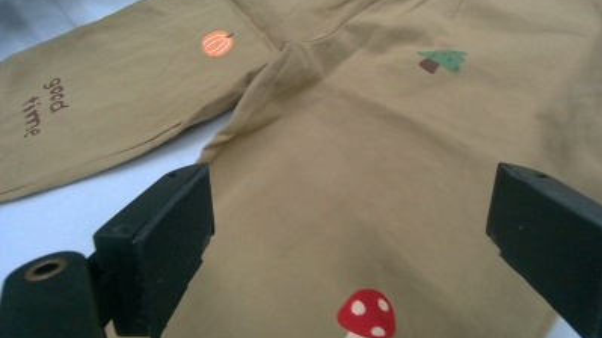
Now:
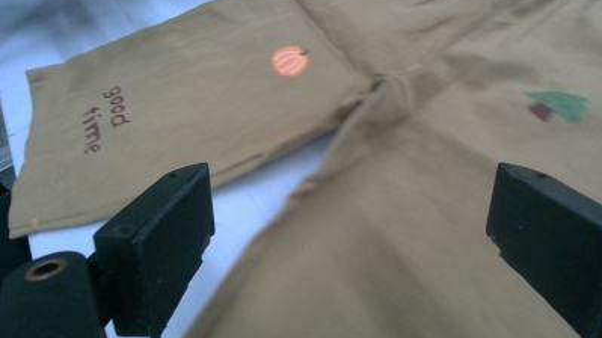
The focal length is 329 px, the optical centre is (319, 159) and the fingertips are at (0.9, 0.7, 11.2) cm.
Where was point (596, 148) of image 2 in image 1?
[472, 91]
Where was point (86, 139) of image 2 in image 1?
[26, 125]
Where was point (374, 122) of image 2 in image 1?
[279, 82]
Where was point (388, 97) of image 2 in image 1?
[290, 59]
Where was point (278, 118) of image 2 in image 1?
[203, 90]
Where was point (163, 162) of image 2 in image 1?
[100, 138]
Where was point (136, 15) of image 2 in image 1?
[73, 16]
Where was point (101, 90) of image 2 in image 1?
[41, 82]
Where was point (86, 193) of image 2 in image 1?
[26, 171]
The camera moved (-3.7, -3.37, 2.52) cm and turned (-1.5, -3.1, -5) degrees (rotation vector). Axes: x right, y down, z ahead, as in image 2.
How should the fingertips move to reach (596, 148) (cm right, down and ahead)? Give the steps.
Same point in image 1: (472, 91)
Lens distortion: small
With the camera's turn undone = (472, 91) rotated by (1.5, 3.1, 5) degrees = (501, 95)
Parallax in x = 501 - 596 = -95 px
Pixels from centre = 501 - 319 = 182 px
Depth = (focal length · move right - pixels from centre · move ahead) / parallax = (329 · (-3.7) - 182 · 2.52) / (-95) = (-1217.3 - 458.64) / (-95) = -1675.94 / (-95) = 17.6 cm
Right of the camera ≈ 15.0 cm
Down from the camera ≈ -0.6 cm
Offset = (right, down, depth) - fingertips = (15.0, -0.6, 17.6) - (0.9, 0.7, 11.2) = (14.1, -1.3, 6.4) cm
Would the fingertips close on that exact spot? no
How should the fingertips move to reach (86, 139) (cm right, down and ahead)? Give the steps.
Same point in image 1: (26, 125)
Lens distortion: small
With the camera's turn undone = (26, 125) rotated by (1.5, 3.1, 5) degrees = (60, 94)
Parallax in y = 94 - 139 = -45 px
Pixels from centre = 94 - 159 = -65 px
Depth = (focal length · move down - pixels from centre · move ahead) / parallax = (329 · (-3.37) - (-65) · 2.52) / (-45) = (-1108.73 - (-163.8)) / (-45) = -944.93 / (-45) = 21.0 cm
Right of the camera = (x - centre x) · depth / focal length = (86 - 319) · 21.0 / 329 = -14.9 cm
Down from the camera = (y - centre y) · depth / focal length = (139 - 159) · 21.0 / 329 = -1.3 cm
Offset = (right, down, depth) - fingertips = (-14.9, -1.3, 21.0) - (0.9, 0.7, 11.2) = (-15.8, -2.0, 9.8) cm
Would the fingertips close on that exact spot? no
